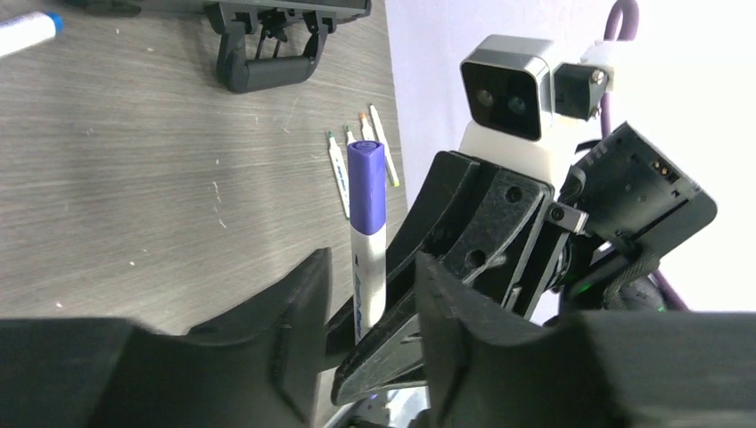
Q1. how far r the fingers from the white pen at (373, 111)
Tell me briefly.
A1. Close to 43.9cm.

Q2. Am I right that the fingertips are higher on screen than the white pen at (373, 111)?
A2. No.

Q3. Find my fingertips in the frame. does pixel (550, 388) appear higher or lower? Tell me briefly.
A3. In the frame, pixel (550, 388) appears lower than the fingertips.

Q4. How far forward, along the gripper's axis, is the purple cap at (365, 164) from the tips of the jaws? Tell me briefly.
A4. About 0.8cm.

